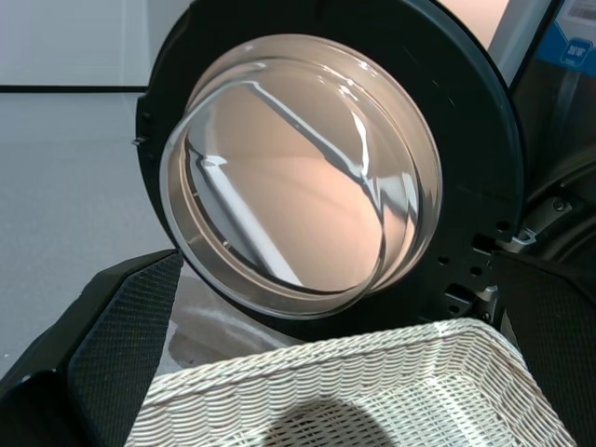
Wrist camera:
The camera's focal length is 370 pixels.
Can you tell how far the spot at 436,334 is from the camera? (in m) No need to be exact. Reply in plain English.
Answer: The spot at 436,334 appears at a camera distance of 0.35 metres.
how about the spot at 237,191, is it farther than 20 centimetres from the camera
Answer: Yes
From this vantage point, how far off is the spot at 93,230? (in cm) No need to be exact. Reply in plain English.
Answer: The distance from the camera to the spot at 93,230 is 82 centimetres.
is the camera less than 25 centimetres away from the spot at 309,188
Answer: No
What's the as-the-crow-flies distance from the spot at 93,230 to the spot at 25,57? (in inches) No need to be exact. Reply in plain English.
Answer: The direct distance between the spot at 93,230 and the spot at 25,57 works out to 33 inches.
